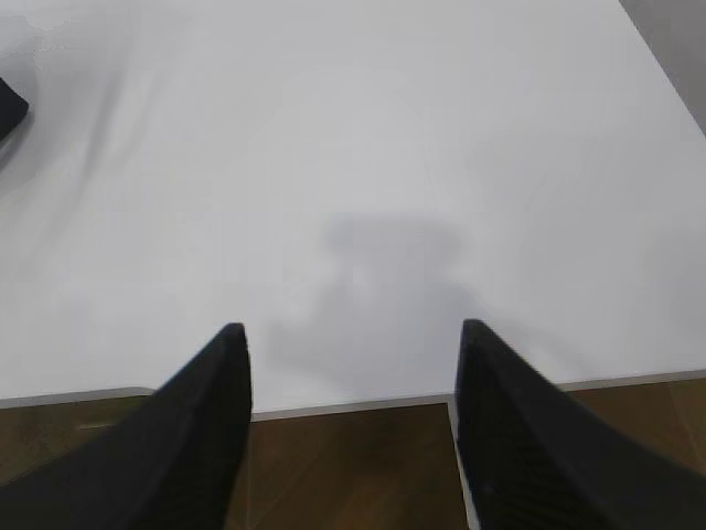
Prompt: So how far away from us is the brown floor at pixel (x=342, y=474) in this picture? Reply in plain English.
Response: I'd say 1092 millimeters.

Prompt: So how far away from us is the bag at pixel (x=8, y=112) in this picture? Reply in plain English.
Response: I'd say 471 millimeters.

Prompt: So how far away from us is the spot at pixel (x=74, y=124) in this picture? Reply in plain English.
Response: I'd say 477 millimeters.

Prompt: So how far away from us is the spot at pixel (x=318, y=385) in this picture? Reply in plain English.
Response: I'd say 333 millimeters.

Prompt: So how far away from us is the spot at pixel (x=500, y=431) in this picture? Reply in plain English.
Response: I'd say 90 millimeters.

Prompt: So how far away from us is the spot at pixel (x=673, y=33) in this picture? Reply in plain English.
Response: I'd say 538 millimeters.

